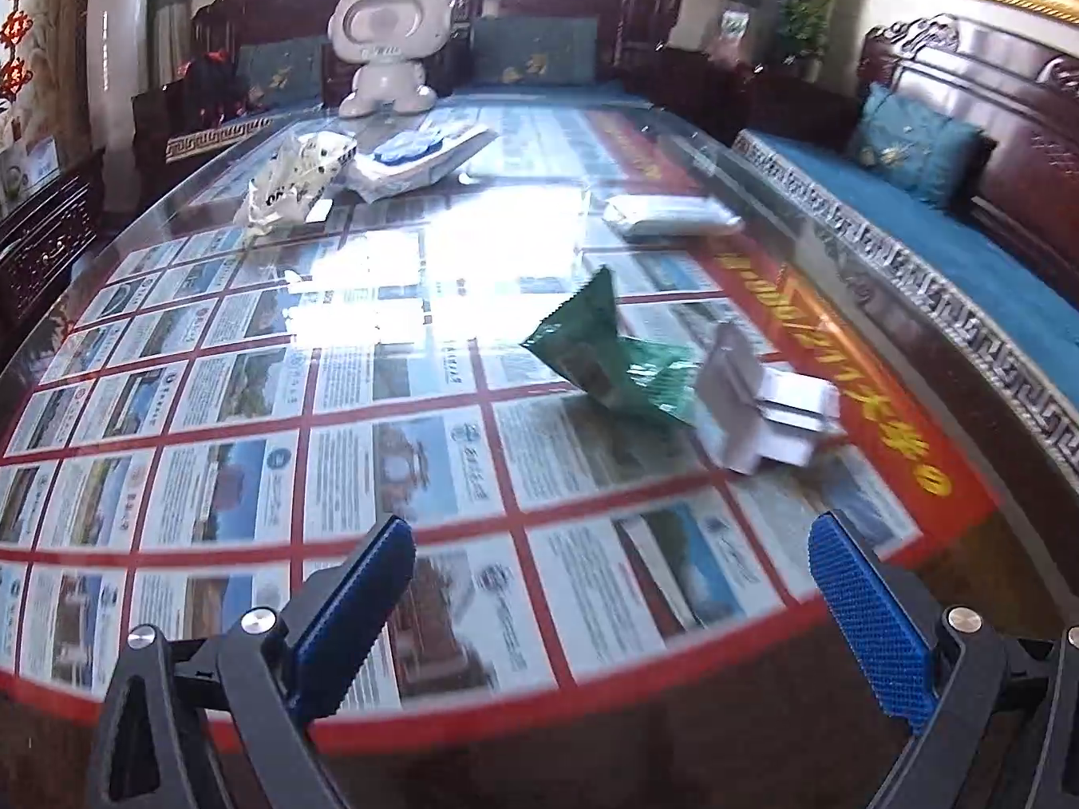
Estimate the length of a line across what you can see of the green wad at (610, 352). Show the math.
True size ~ 8.9 cm
Edge pixels: (562, 304), (681, 422)
Size in the image = sqrt((681 - 562)**2 + (422 - 304)**2) = 168 px
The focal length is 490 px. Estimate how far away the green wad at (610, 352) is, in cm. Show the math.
Depth = focal length * true size / size in the image = 490 * 8.9 / 168 = 26.0 cm
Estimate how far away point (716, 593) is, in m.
0.197
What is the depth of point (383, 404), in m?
0.252
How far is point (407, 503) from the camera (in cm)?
20.8
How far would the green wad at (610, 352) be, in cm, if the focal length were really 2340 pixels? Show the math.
Depth = focal length * true size / size in the image = 2340 * 8.9 / 168 = 124.0 cm
